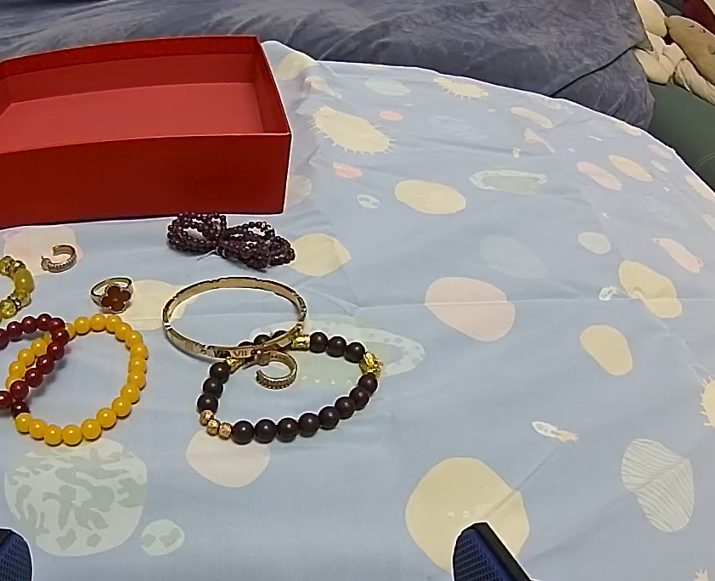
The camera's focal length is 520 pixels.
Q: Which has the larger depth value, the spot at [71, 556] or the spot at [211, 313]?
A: The spot at [211, 313]
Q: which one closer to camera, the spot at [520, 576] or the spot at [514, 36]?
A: The spot at [520, 576]
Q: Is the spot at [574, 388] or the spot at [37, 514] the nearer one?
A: The spot at [37, 514]
